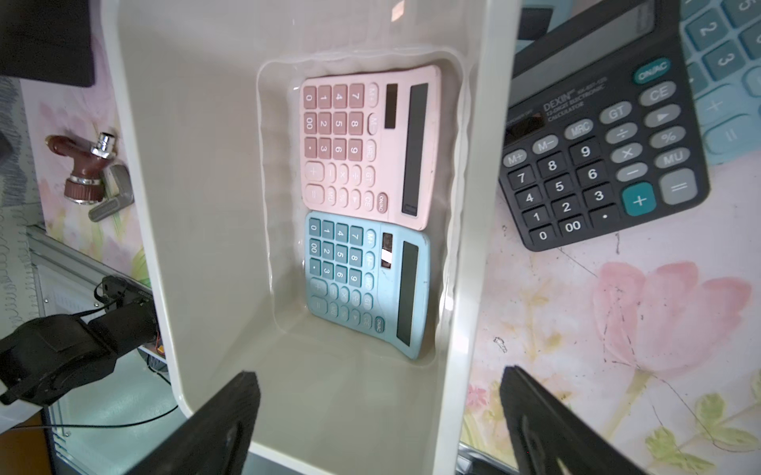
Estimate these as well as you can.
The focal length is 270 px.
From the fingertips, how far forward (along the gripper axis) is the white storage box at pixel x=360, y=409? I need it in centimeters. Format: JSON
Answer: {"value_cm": 7.3}
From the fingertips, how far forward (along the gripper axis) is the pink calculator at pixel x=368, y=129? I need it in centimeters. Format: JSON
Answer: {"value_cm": 19.1}
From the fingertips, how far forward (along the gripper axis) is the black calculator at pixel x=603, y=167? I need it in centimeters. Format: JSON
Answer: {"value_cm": 13.2}
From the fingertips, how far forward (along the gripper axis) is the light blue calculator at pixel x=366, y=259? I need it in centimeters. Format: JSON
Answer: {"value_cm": 16.6}
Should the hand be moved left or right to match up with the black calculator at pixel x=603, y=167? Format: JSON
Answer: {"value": "right"}
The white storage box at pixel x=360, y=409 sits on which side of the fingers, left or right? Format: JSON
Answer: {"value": "left"}
